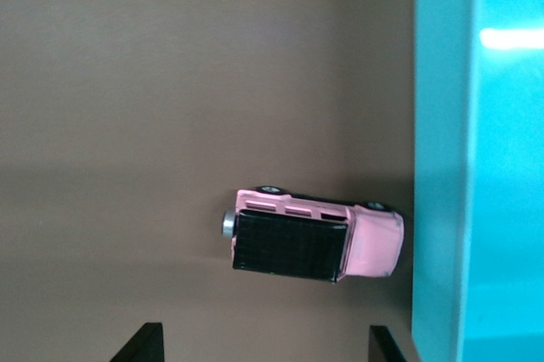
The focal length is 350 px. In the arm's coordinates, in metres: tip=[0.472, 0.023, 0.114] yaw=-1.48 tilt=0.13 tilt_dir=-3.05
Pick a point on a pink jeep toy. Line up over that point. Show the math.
Pink jeep toy: at (285, 233)
Spot straight below the gripper: (274, 264)
Error right in the picture ≈ 0.007 m
Error up in the picture ≈ 0.022 m
Picture right, in the arm's axes = (cos(yaw), sin(yaw)) = (cos(-1.48), sin(-1.48)) = (0.091, -0.996)
Picture up, in the arm's axes = (-sin(yaw), cos(yaw)) = (0.996, 0.091)
Move = error right · picture right + error up · picture up = 0.007 · (0.091, -0.996) + 0.022 · (0.996, 0.091) = (0.023, -0.005) m
Goal = tip + move = (0.472, 0.023) + (0.023, -0.005) = (0.495, 0.018) m
Length of the move = √(0.023² + (-0.005)²) = 0.024 m
Lined up before the move (within 0.02 m)? 0.024 ≥ 0.02, so no
